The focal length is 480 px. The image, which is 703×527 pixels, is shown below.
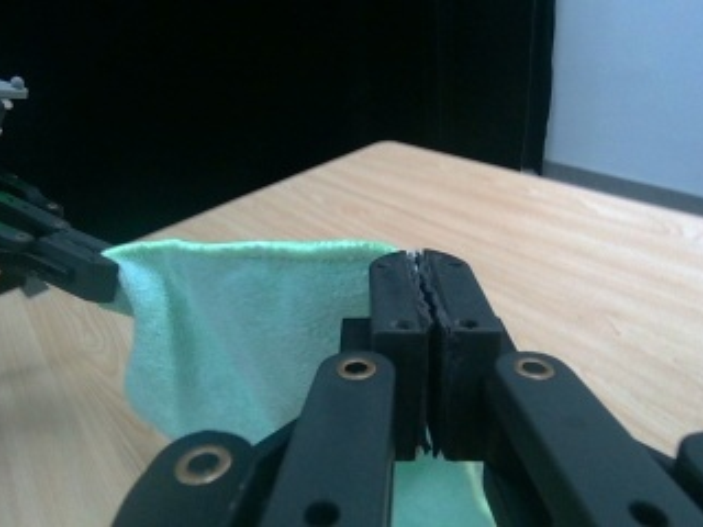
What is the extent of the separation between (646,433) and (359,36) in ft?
4.334

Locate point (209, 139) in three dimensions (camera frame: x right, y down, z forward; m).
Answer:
(-0.347, -0.305, 1.192)

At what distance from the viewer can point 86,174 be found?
105.4cm

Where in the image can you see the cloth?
(242, 330)

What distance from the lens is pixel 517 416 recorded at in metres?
0.061

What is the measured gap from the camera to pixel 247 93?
1.214 m

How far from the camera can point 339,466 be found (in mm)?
52

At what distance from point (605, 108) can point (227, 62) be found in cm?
127.8

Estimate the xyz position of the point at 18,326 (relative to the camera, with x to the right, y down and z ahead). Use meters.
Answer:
(-0.308, 0.058, 0.456)

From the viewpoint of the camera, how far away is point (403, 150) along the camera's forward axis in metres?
0.730

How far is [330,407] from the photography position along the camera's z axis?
2.43 inches

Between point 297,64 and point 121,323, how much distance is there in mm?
1021

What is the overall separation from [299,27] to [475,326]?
1.333 m

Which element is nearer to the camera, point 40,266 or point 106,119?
point 40,266

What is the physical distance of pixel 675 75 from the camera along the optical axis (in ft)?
4.671

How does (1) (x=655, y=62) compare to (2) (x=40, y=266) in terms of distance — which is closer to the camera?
(2) (x=40, y=266)

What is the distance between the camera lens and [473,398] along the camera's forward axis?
77mm

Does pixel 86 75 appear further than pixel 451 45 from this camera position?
No
